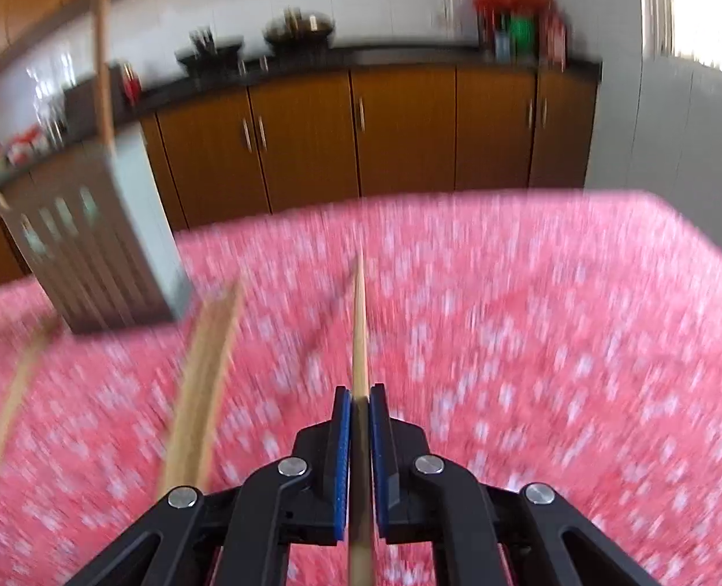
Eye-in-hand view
I need to know which of pixel <211, 433> and pixel <548, 203> is farther from the camera. pixel <548, 203>
Find the distance between pixel <198, 284> and the camera. In metres, please. Round it. 0.29
Find the difference in distance from the camera, pixel <324, 279> versus pixel <637, 381>. In metres, please. Round it. 0.11
Is pixel <280, 435> nearer to the camera than pixel <297, 519>, or the other way round? pixel <297, 519>
